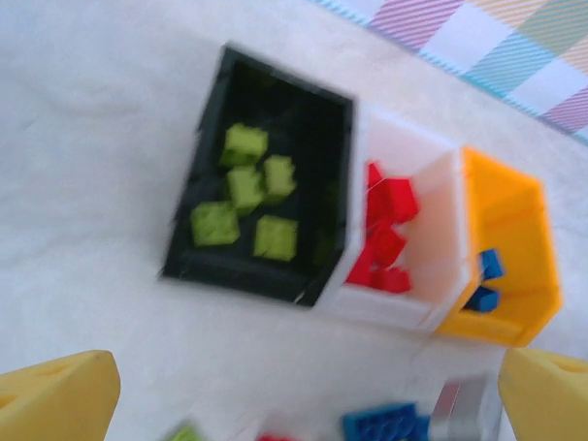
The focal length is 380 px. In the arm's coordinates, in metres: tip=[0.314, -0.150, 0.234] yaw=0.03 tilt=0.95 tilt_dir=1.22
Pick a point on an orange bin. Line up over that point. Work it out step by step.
Orange bin: pixel (506, 226)
Spot straight below the gripper: (169, 381)
Offset right in the picture ≈ 0.344 m
Offset up in the picture ≈ 0.164 m
Picture right, in the arm's axes = (cos(yaw), sin(yaw)) = (cos(0.03), sin(0.03)) = (1.000, 0.030)
Picture up, in the arm's axes = (-sin(yaw), cos(yaw)) = (-0.030, 1.000)
Move = offset right × picture right + offset up × picture up = 0.344 × (1.000, 0.030) + 0.164 × (-0.030, 1.000) = (0.339, 0.174) m
Goal = tip + move = (0.314, -0.150) + (0.339, 0.174) = (0.653, 0.024) m
Length of the move = √(0.339² + 0.174²) = 0.381 m
Lined up before moving (within 0.02 m)? 0.381 ≥ 0.02, so no
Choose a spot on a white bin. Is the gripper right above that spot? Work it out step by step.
White bin: pixel (429, 218)
Spot straight below the gripper: (169, 381)
Offset right in the picture ≈ 0.222 m
Offset up in the picture ≈ 0.149 m
Picture right, in the arm's axes = (cos(yaw), sin(yaw)) = (cos(0.03), sin(0.03)) = (1.000, 0.030)
Picture up, in the arm's axes = (-sin(yaw), cos(yaw)) = (-0.030, 1.000)
Move = offset right × picture right + offset up × picture up = 0.222 × (1.000, 0.030) + 0.149 × (-0.030, 1.000) = (0.218, 0.156) m
Goal = tip + move = (0.314, -0.150) + (0.218, 0.156) = (0.532, 0.006) m
Length of the move = √(0.218² + 0.156²) = 0.268 m
Lined up (within 0.02 m)? 0.268 ≥ 0.02, so no
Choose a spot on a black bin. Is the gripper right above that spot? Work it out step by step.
Black bin: pixel (310, 138)
Spot straight below the gripper: (169, 381)
Offset right in the picture ≈ 0.102 m
Offset up in the picture ≈ 0.223 m
Picture right, in the arm's axes = (cos(yaw), sin(yaw)) = (cos(0.03), sin(0.03)) = (1.000, 0.030)
Picture up, in the arm's axes = (-sin(yaw), cos(yaw)) = (-0.030, 1.000)
Move = offset right × picture right + offset up × picture up = 0.102 × (1.000, 0.030) + 0.223 × (-0.030, 1.000) = (0.095, 0.226) m
Goal = tip + move = (0.314, -0.150) + (0.095, 0.226) = (0.409, 0.076) m
Length of the move = √(0.095² + 0.226²) = 0.245 m
Lined up (within 0.02 m)? 0.245 ≥ 0.02, so no
